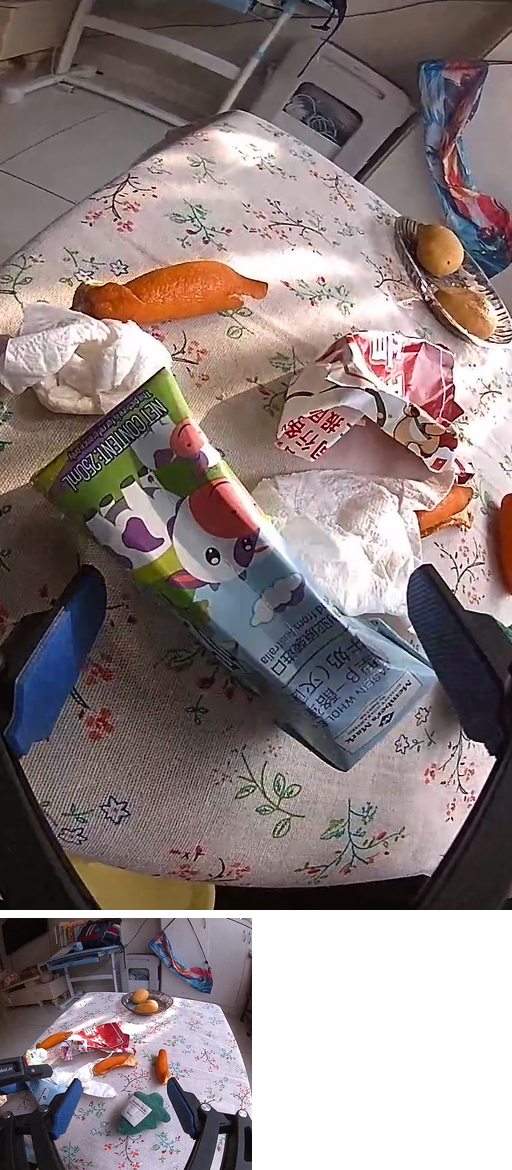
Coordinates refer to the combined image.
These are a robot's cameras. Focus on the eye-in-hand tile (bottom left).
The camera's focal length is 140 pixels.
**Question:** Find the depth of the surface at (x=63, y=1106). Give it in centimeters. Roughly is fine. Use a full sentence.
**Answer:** The surface at (x=63, y=1106) appears at a camera distance of 8cm.

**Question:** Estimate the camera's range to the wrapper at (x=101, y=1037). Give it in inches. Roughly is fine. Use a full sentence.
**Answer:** The distance between the lens and the wrapper at (x=101, y=1037) is 11in.

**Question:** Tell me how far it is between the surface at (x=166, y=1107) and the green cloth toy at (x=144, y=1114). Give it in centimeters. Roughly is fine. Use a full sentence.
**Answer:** Measured point to point, the surface at (x=166, y=1107) and the green cloth toy at (x=144, y=1114) are 4cm apart.

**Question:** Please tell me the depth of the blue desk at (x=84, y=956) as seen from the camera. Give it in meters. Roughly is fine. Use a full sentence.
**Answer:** Relative to the camera, the blue desk at (x=84, y=956) sits at a depth of 0.96m.

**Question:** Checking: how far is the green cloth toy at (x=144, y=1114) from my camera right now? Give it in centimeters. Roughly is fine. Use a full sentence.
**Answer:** The green cloth toy at (x=144, y=1114) sits 15cm from the camera.

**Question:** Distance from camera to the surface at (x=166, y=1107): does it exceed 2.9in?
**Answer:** yes

